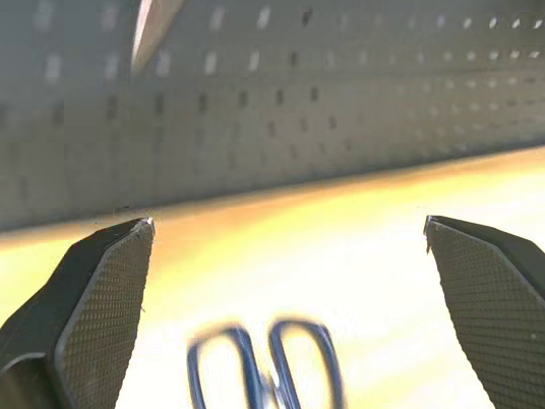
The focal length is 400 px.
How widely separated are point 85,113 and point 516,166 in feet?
1.352

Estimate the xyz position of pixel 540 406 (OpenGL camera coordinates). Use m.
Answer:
(0.043, -0.032, -0.066)

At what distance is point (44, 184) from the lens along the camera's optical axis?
0.239 m

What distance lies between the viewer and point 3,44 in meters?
0.170

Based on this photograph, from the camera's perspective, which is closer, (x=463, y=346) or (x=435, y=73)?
(x=463, y=346)

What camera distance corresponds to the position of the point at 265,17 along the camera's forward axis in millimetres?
213

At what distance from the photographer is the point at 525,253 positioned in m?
0.075

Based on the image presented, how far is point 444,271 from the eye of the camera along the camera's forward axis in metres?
0.098

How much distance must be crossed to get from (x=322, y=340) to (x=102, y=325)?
0.203m

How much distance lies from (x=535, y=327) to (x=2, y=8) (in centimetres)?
20.8

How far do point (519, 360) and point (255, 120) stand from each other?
224 mm

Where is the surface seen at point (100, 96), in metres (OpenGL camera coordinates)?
(-0.092, 0.058, -0.210)

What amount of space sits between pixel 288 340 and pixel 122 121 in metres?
0.163

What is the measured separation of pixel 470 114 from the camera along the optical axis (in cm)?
37.8

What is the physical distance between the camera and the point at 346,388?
0.236 metres

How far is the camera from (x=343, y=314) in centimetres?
26.6

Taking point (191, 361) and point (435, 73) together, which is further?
point (435, 73)

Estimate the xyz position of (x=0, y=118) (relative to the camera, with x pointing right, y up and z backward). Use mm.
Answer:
(-138, 44, -196)

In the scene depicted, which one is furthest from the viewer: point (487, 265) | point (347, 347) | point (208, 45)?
point (347, 347)

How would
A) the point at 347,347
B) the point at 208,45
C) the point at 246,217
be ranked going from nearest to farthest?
the point at 208,45 → the point at 347,347 → the point at 246,217

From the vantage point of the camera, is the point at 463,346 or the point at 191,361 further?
the point at 191,361

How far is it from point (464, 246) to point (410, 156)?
0.321 meters

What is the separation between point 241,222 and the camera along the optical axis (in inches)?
11.74
